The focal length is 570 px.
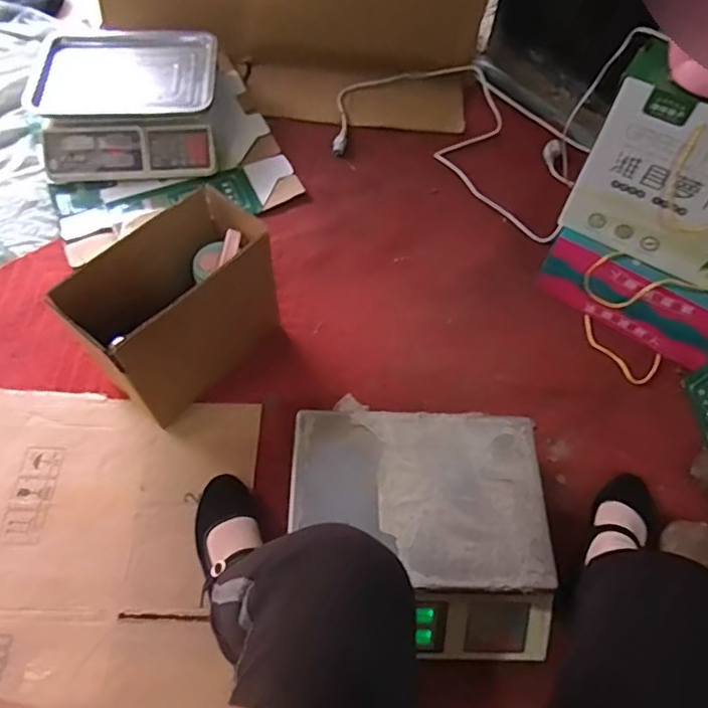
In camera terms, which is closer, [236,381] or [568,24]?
[236,381]

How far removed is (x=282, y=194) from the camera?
114.2 centimetres

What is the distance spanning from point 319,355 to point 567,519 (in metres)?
0.459

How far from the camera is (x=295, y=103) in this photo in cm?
130.5

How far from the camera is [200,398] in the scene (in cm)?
90.2

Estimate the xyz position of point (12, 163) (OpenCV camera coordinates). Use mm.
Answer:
(-724, -404, 1204)

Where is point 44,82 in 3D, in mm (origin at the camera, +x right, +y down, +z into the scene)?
(-614, -538, 1127)

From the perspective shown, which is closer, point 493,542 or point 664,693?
point 664,693

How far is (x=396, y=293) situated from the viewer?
3.497ft

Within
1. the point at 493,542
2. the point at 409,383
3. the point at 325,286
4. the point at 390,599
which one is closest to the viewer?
the point at 390,599

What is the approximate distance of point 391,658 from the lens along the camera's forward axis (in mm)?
397

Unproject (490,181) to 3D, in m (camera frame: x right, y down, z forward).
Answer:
(0.291, -0.368, 1.213)

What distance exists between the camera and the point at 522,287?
1.068 m

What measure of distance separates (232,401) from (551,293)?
2.004ft

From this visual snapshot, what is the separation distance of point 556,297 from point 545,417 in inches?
9.90

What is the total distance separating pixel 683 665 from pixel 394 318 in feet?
2.284

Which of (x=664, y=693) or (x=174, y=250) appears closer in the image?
(x=664, y=693)

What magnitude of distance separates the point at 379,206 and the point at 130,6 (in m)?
0.759

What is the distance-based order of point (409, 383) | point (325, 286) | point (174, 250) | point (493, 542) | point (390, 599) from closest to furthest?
point (390, 599), point (493, 542), point (174, 250), point (409, 383), point (325, 286)

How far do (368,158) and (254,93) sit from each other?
33.4 cm

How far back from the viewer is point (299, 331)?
3.177 feet

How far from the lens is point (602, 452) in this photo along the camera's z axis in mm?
899

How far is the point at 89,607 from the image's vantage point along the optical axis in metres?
0.749
